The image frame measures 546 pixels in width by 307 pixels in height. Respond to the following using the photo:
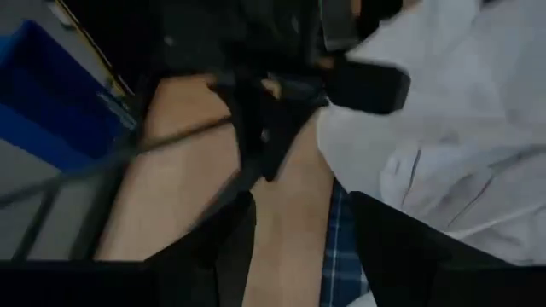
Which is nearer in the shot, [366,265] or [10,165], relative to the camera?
[366,265]

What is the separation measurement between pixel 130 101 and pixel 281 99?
0.337 metres

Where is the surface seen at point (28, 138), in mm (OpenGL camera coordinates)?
(-981, 72, -1086)

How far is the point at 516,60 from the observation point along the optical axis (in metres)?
0.246

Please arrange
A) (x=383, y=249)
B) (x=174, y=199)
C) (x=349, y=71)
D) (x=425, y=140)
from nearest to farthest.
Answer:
(x=383, y=249) → (x=349, y=71) → (x=425, y=140) → (x=174, y=199)

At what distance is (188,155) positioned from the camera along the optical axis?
37.9 cm

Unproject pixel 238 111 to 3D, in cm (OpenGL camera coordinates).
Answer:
(-2.9, 3.6, -21.8)

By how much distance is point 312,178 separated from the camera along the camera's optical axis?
0.327 metres

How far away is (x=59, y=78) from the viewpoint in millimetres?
1185

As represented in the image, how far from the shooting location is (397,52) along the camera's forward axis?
32.9 centimetres

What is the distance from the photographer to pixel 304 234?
0.291 meters

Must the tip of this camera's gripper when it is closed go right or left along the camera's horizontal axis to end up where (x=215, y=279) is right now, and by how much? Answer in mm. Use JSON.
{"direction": "left", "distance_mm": 23}

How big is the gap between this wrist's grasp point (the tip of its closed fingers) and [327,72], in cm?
9.1

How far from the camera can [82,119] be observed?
1.262 m

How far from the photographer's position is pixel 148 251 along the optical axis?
30.9cm

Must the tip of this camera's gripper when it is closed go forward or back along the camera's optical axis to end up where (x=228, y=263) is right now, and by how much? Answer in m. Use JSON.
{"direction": "back", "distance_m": 0.042}

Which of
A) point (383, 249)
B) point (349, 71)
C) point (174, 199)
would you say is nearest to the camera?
point (383, 249)

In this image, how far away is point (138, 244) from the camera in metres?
0.316

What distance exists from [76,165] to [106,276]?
154.1 centimetres

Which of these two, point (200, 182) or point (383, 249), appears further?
point (200, 182)

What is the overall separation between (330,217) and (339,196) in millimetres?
26

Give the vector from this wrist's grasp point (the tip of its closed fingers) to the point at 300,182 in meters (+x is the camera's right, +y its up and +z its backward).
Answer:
(0.020, -0.011, -0.218)

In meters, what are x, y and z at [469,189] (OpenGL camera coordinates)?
(0.159, -0.027, -0.224)

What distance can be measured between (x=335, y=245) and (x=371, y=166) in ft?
0.281

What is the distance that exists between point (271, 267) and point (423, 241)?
0.235m

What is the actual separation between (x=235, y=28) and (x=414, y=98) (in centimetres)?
21.3

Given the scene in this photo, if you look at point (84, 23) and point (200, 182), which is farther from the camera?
point (84, 23)
